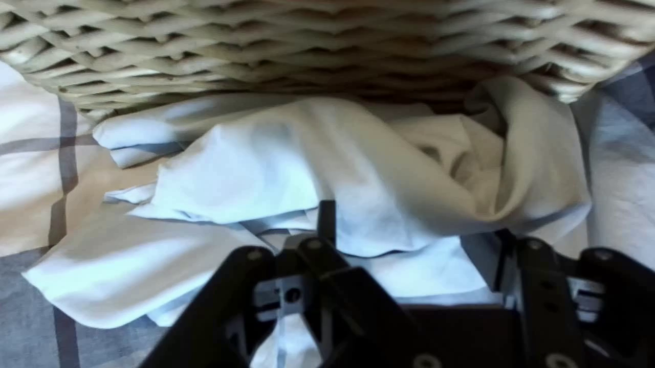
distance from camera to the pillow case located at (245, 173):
18.9 cm
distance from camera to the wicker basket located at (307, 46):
17.2 cm
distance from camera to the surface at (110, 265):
20.9 cm
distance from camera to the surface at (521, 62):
17.4 cm
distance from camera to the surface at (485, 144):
17.0 cm
